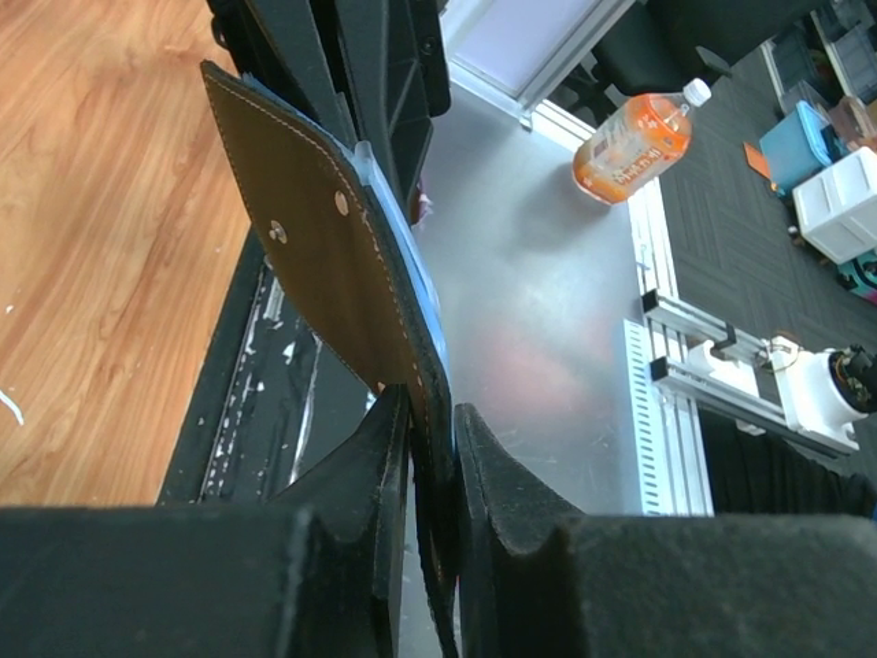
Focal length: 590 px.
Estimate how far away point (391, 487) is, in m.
0.09
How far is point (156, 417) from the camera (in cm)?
44.0
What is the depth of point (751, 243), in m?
3.19
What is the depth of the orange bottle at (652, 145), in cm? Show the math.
True span: about 10.3 cm
Opposite edges: (619, 110), (671, 165)
Span in pixels = sqrt((671 - 619)^2 + (165 - 110)^2) = 76 px
Depth = focal length * true span / span in pixels = 590 * 10.3 / 76 = 80.0 cm
